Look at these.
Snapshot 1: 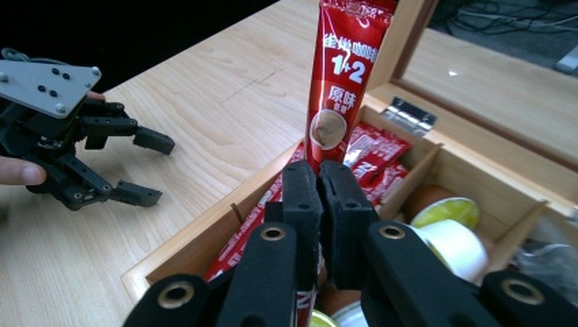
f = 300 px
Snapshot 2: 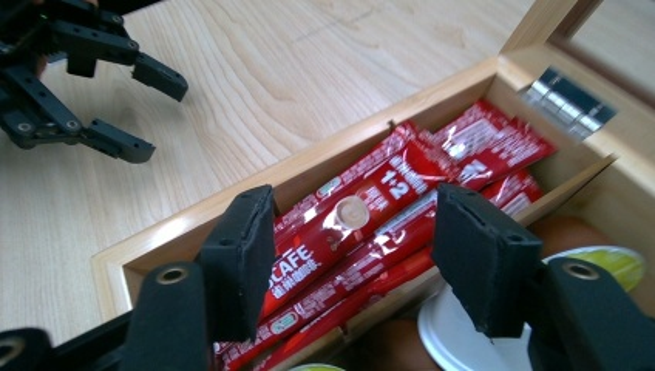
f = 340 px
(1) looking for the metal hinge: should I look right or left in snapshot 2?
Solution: right
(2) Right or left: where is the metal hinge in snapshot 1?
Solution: right
